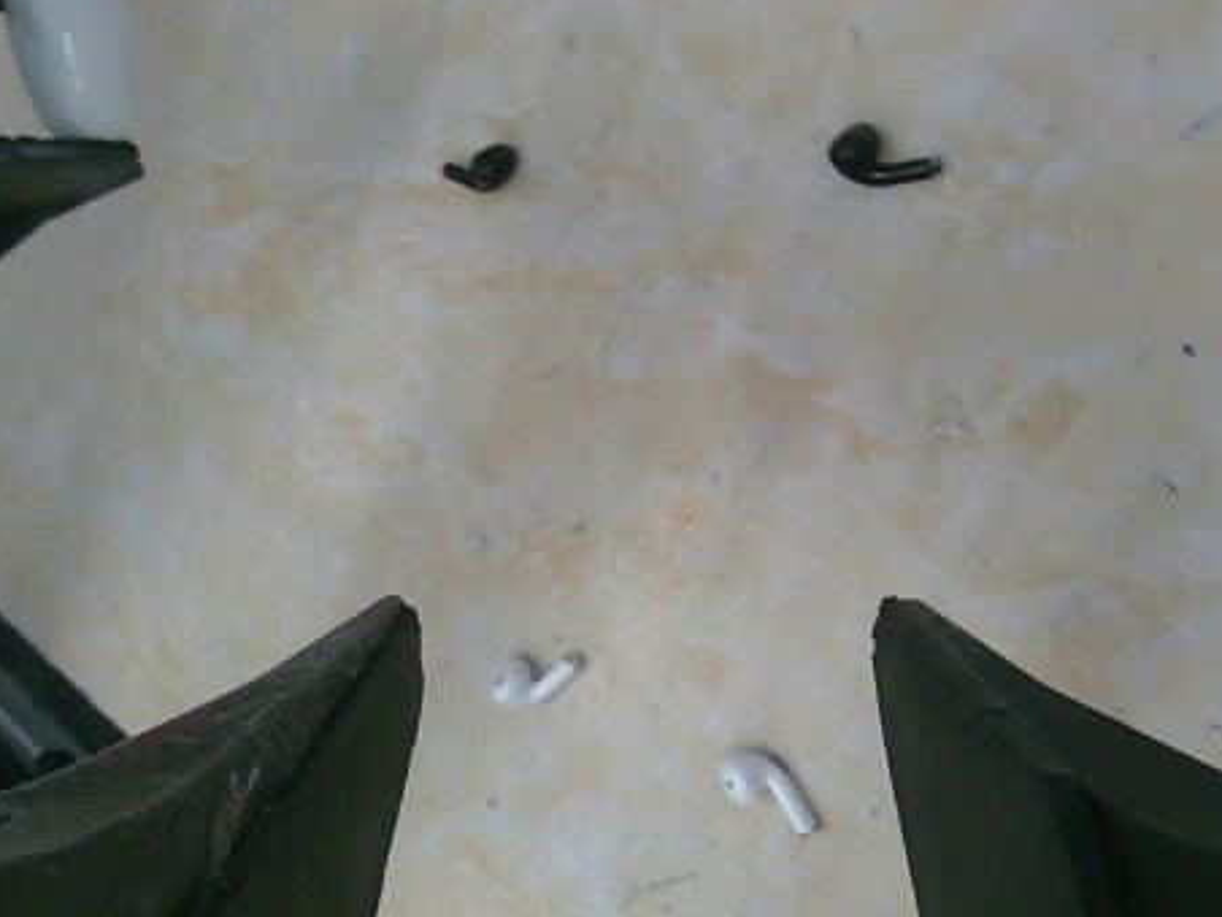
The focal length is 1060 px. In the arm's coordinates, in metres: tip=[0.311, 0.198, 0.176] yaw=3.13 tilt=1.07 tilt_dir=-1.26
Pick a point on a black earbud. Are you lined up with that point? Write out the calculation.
Black earbud: pixel (852, 152)
Spot straight below the gripper: (955, 606)
Gap right in the image ~ -0.022 m
Gap up in the image ~ 0.128 m
Image right, in the arm's axes = (cos(yaw), sin(yaw)) = (cos(3.13), sin(3.13)) = (-1.000, 0.012)
Image up, in the arm's axes = (-sin(yaw), cos(yaw)) = (-0.012, -1.000)
Move = gap right * image right + gap up * image up = -0.022 * (-1.000, 0.012) + 0.128 * (-0.012, -1.000) = (0.020, -0.128) m
New position = tip + move = (0.311, 0.198) + (0.020, -0.128) = (0.331, 0.070) m
Distance to move = sqrt(0.020**2 + (-0.128)**2) = 0.130 m
Lined up (within 0.02 m)? 0.130 >= 0.02, so no
